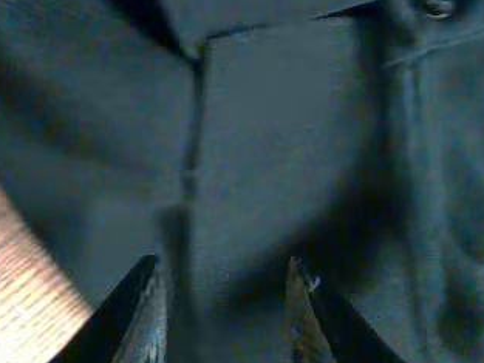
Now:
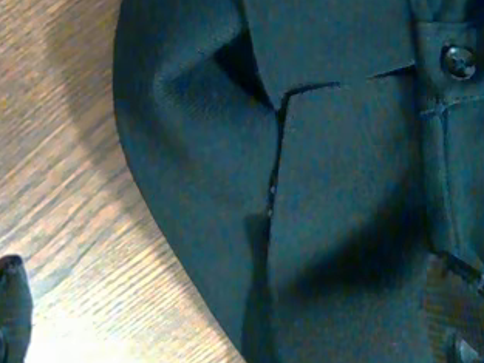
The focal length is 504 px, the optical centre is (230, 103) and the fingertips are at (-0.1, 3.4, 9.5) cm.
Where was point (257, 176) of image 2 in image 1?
[168, 154]
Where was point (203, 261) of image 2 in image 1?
[104, 279]
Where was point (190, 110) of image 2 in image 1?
[60, 54]
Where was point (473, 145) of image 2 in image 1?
[451, 106]
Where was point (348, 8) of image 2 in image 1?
out of view
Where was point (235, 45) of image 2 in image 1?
out of view
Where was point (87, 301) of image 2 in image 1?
out of view
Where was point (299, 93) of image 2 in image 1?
[223, 36]
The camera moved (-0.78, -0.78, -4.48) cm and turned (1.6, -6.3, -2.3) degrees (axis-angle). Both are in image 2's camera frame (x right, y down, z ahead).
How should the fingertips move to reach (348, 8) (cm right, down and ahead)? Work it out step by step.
Same point in image 1: out of view, so can't triangulate
Depth by eye ≈ 15.3 cm
Right of the camera = (x - centre x) * depth / focal length = (348 - 230) * 15.3 / 504 = 3.6 cm
Down from the camera = (y - centre y) * depth / focal length = (8 - 103) * 15.3 / 504 = -2.9 cm
Offset = (right, down, depth) - fingertips = (3.6, -2.9, 15.3) - (-0.1, 3.4, 9.5) = (3.7, -6.3, 5.8) cm
Between the fingers? no
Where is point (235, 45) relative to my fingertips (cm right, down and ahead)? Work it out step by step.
Same point in image 1: out of view, so can't triangulate
Depth by eye ≈ 14.7 cm
Right of the camera = (x - centre x) * depth / focal length = (235 - 230) * 14.7 / 504 = 0.1 cm
Down from the camera = (y - centre y) * depth / focal length = (45 - 103) * 14.7 / 504 = -1.7 cm
Offset = (right, down, depth) - fingertips = (0.1, -1.7, 14.7) - (-0.1, 3.4, 9.5) = (0.2, -5.1, 5.2) cm
Between the fingers? no
